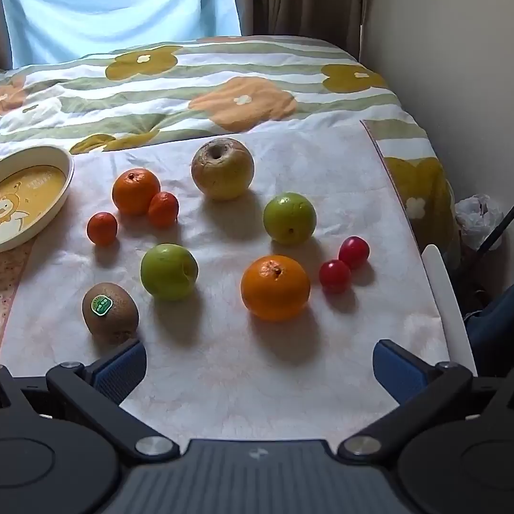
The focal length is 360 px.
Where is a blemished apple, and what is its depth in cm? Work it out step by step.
Pixel: (222, 169)
Endpoints: (193, 180), (252, 158)
Apparent span = √((252 − 193)² + (180 − 158)²) = 63 px
Real span ≈ 7.1 cm
Distance from the camera = focal length × real span ÷ apparent span = 360 × 7.1 ÷ 63 = 40.6 cm
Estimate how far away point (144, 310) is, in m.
0.329
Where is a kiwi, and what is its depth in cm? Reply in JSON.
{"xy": [110, 313], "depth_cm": 28.7}
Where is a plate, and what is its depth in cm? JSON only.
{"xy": [12, 200], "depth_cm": 41.5}
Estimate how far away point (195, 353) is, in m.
0.304
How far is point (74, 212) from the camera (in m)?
0.404
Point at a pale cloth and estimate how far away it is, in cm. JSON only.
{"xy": [252, 375], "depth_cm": 29.3}
